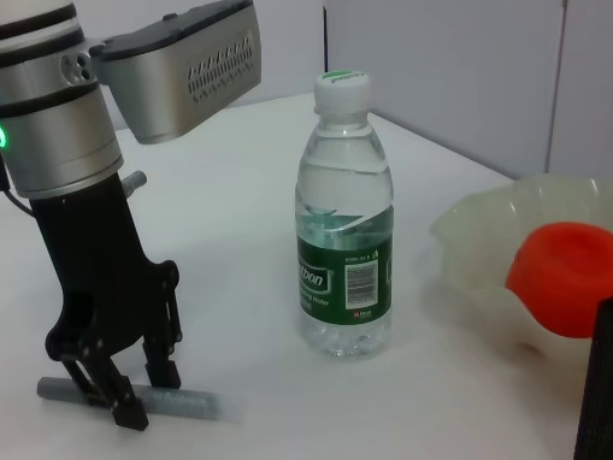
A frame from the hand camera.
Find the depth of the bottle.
41.9 cm
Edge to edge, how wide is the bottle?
5.7 cm
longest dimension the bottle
18.0 cm
